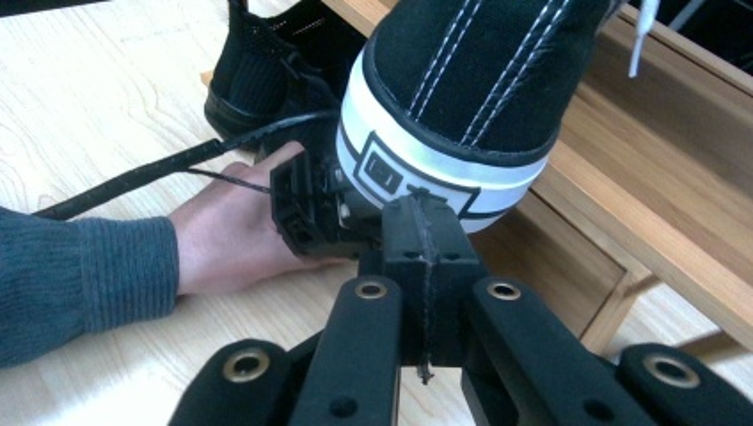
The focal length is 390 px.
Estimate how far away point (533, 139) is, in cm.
13.6
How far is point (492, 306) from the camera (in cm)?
6.8
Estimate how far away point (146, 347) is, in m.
0.262
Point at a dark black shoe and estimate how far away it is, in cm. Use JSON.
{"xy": [469, 66], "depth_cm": 12.3}
